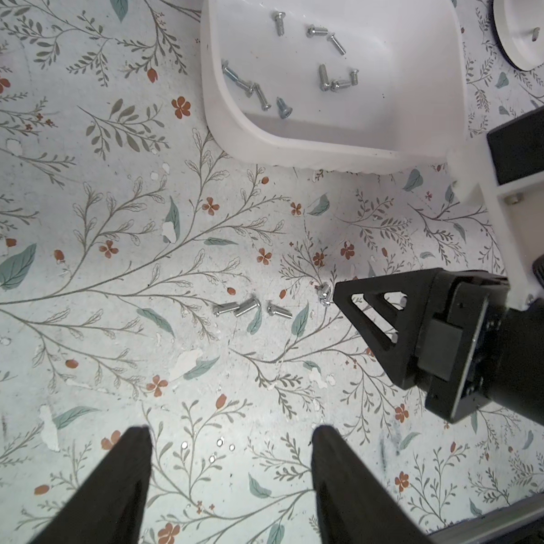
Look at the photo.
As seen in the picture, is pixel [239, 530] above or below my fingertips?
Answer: below
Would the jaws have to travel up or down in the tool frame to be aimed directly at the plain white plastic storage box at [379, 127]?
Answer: up
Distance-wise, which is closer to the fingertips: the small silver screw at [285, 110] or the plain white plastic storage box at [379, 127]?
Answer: the small silver screw
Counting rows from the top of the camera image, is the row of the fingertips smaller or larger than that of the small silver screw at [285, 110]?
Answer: larger
